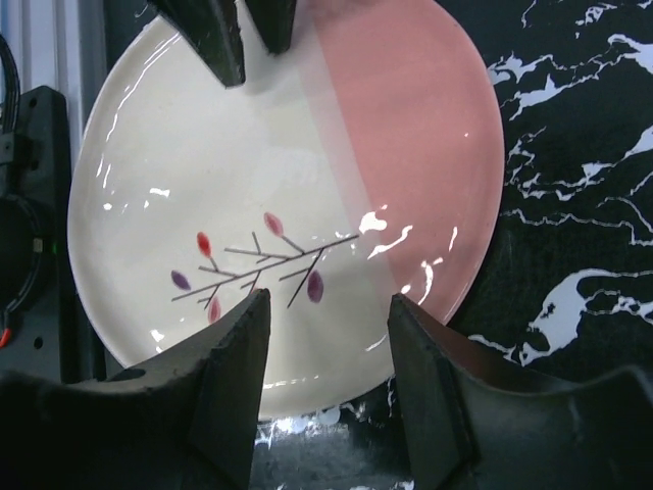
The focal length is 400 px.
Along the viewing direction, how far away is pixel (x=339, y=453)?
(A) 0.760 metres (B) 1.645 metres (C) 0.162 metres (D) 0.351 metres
(C) 0.162 metres
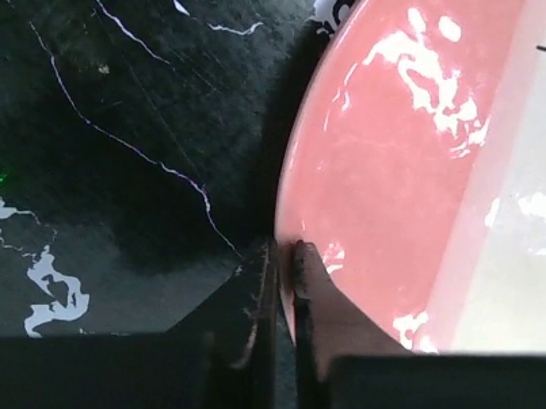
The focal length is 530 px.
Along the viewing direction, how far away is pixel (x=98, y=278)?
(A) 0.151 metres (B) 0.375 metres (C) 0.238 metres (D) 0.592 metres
(A) 0.151 metres
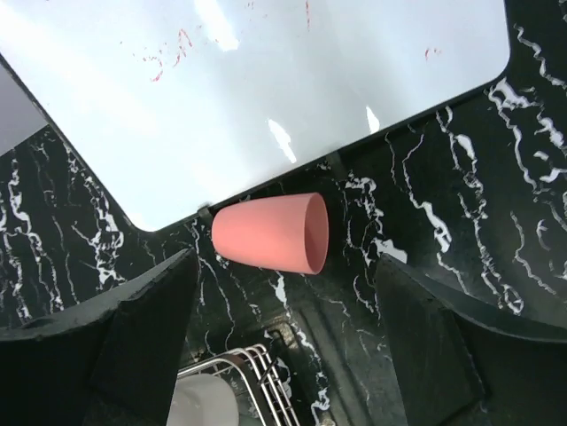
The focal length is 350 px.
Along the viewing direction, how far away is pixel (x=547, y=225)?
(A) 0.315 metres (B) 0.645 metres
(A) 0.315 metres
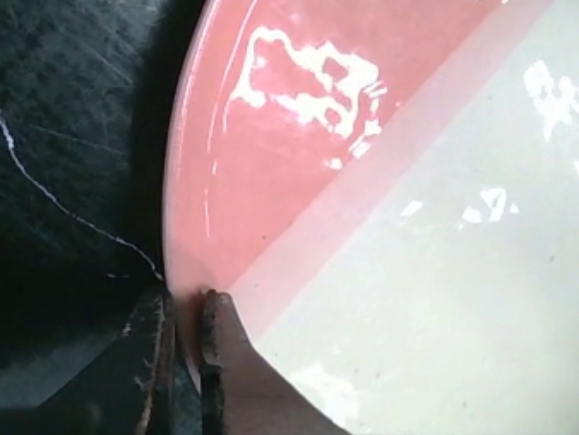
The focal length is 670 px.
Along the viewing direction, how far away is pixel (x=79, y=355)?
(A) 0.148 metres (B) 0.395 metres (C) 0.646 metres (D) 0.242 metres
(A) 0.148 metres
